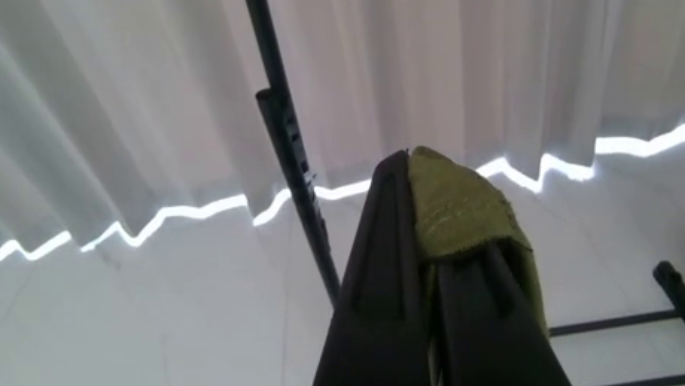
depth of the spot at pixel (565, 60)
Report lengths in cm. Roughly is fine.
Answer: 119 cm, roughly.
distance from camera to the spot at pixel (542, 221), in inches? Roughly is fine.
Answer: Looks like 50 in.
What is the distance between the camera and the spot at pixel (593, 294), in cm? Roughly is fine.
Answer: About 109 cm.
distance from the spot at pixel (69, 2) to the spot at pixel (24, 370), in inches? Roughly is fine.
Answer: Around 34 in.
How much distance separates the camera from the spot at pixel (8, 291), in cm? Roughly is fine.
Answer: 141 cm.
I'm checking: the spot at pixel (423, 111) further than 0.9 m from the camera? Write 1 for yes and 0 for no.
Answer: 1
